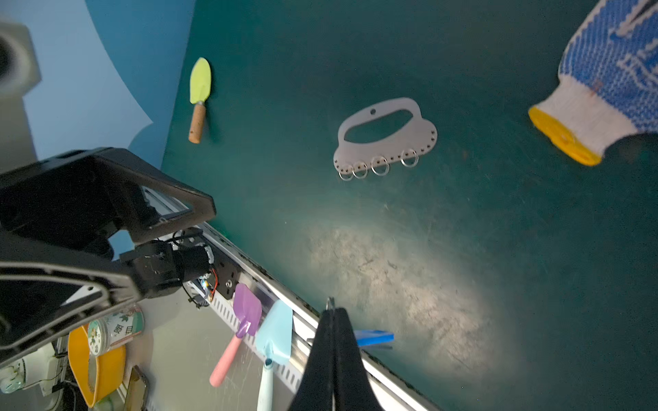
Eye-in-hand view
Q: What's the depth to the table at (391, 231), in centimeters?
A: approx. 32.0 cm
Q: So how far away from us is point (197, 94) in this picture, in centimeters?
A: approx. 53.5 cm
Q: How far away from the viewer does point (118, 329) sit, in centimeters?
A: approx. 58.7 cm
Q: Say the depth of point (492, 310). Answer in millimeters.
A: approx. 263 mm
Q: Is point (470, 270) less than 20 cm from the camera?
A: no
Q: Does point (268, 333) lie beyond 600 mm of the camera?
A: no
